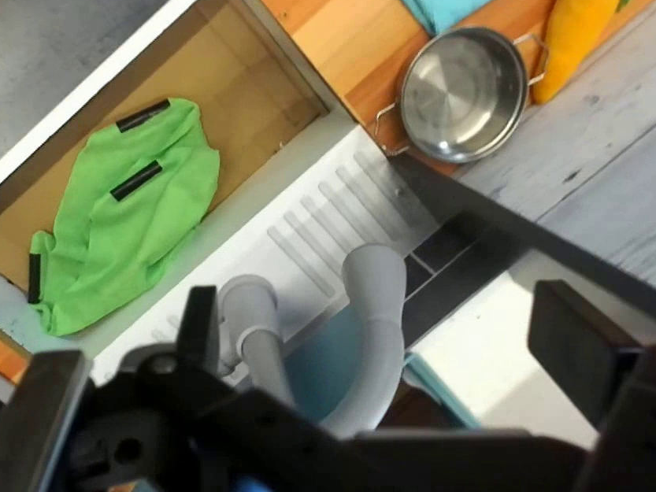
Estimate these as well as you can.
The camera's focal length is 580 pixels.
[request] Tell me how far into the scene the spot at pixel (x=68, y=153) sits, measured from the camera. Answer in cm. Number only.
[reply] 47.8
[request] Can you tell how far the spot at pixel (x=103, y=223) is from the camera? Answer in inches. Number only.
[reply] 19.3
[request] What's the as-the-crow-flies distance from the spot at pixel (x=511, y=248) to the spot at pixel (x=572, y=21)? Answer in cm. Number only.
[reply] 18.7
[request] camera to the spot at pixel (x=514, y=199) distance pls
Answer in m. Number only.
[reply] 0.385
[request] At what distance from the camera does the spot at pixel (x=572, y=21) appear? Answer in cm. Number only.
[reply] 41.3
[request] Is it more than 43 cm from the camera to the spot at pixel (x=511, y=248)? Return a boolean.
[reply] False
